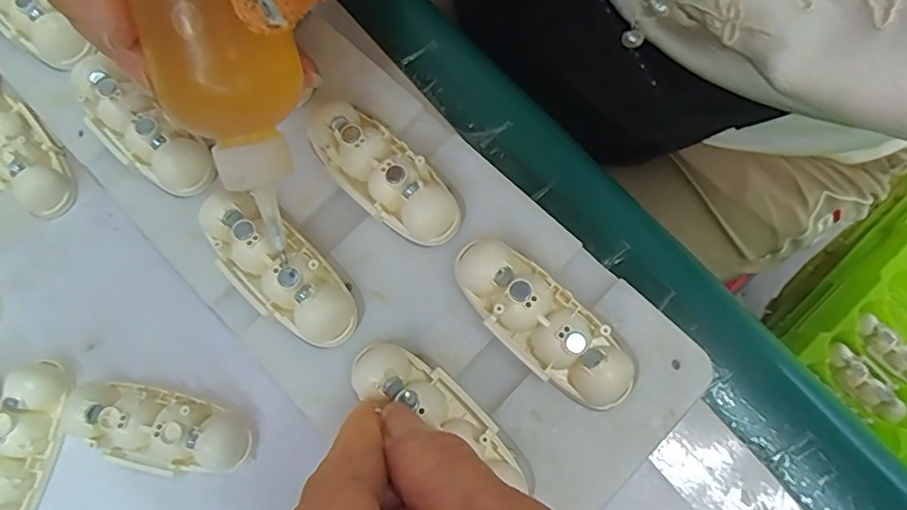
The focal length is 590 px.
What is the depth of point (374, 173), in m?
0.184
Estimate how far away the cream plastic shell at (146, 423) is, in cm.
19.5
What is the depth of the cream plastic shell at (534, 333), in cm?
17.8
